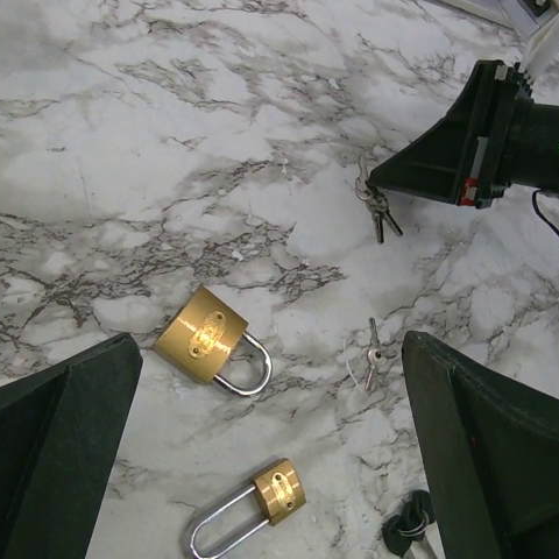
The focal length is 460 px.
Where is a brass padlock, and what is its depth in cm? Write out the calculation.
Position in the image: (198, 342)
Endpoints: (197, 380), (244, 320)
Span in pixels = √((244 − 197)² + (380 − 320)²) = 76 px
Physical span ≈ 4.6 cm
Distance = focal length × physical span / span in pixels = 460 × 4.6 / 76 = 27.8 cm
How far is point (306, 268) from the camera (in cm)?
34.1
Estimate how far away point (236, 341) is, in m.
0.279
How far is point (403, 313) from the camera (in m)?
0.378
